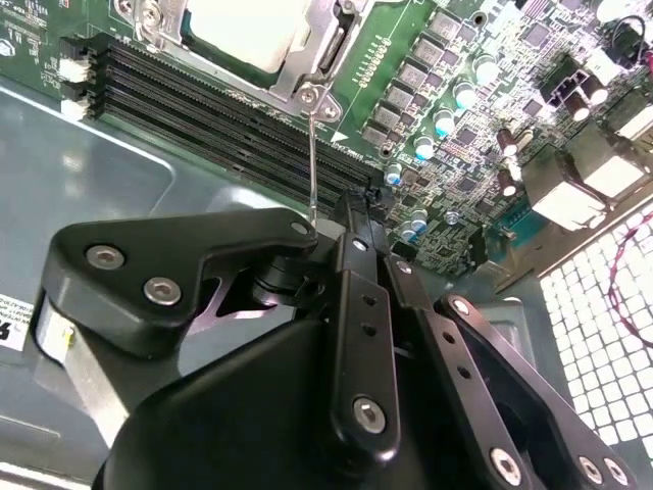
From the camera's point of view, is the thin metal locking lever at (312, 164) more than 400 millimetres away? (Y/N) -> N
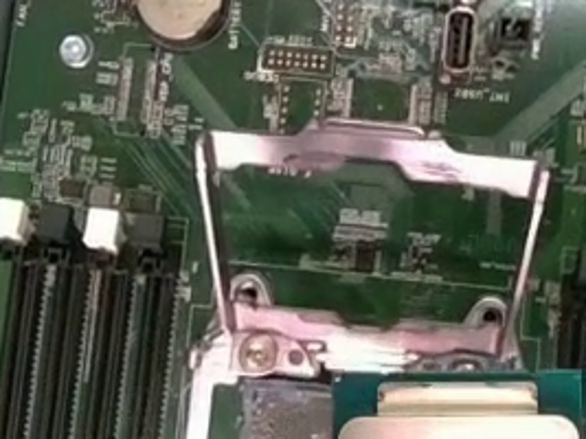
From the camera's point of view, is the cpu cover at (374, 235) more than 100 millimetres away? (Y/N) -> Y
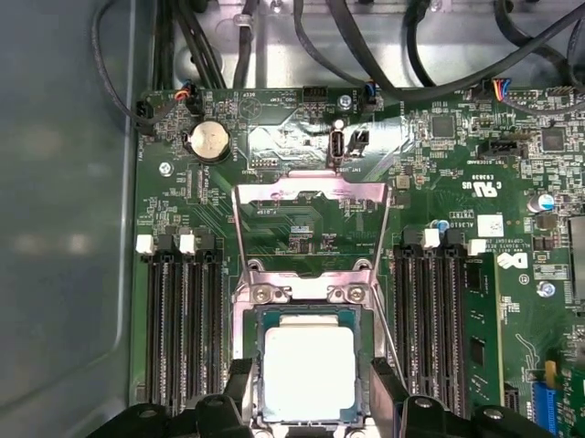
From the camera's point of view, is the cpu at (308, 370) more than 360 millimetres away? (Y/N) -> N
